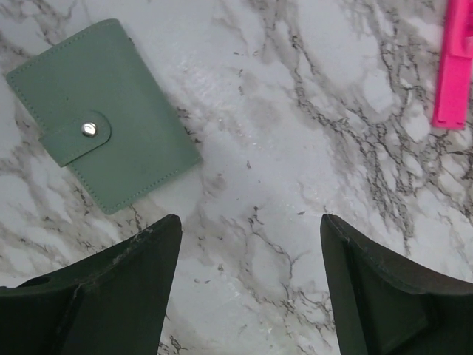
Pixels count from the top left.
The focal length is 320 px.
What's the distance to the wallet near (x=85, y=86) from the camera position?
196 mm

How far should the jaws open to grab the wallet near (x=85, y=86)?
79 mm

